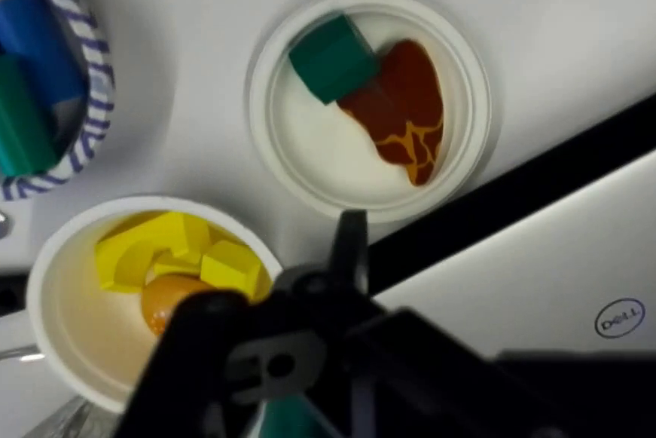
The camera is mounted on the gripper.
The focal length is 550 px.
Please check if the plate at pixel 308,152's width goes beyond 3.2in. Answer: yes
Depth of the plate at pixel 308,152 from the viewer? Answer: 14.3in
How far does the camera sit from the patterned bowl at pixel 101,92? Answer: 12.1in
